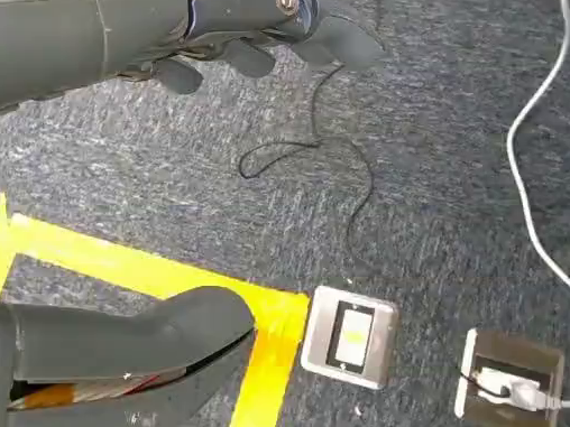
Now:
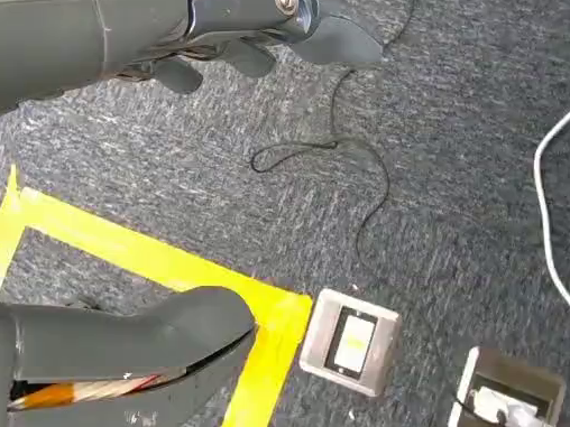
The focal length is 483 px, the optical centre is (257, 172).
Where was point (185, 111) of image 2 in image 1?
[171, 127]
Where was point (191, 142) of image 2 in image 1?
[179, 156]
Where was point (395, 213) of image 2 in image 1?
[381, 206]
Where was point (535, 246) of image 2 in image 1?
[518, 224]
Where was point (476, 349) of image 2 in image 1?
[473, 330]
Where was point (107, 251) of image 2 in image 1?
[100, 270]
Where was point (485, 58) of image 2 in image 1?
[451, 56]
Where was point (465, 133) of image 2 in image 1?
[440, 125]
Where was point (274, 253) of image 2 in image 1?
[267, 256]
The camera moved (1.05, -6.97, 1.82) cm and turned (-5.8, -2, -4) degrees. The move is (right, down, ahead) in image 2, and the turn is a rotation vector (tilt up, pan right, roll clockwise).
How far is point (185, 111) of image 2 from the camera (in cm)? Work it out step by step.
In image 1: (171, 127)
Lens distortion: small
Without the rotation = (171, 127) rotated by (5.8, 2, 4) degrees = (192, 72)
Shift in y = 72 - 111 = -39 px
Pixels from centre = 72 - 172 = -100 px
Depth = (focal length * move down - pixels from centre * move ahead) / shift = (483 * (-6.97) - (-100) * 1.82) / (-39) = (-3366.51 - (-182)) / (-39) = -3184.51 / (-39) = 81.7 cm
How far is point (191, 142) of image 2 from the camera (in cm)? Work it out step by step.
In image 1: (179, 156)
Lens distortion: small
Without the rotation = (179, 156) rotated by (5.8, 2, 4) degrees = (199, 102)
Shift in y = 102 - 142 = -40 px
Pixels from centre = 102 - 172 = -70 px
Depth = (focal length * move down - pixels from centre * move ahead) / shift = (483 * (-6.97) - (-70) * 1.82) / (-40) = (-3366.51 - (-127.4)) / (-40) = -3239.11 / (-40) = 81.0 cm
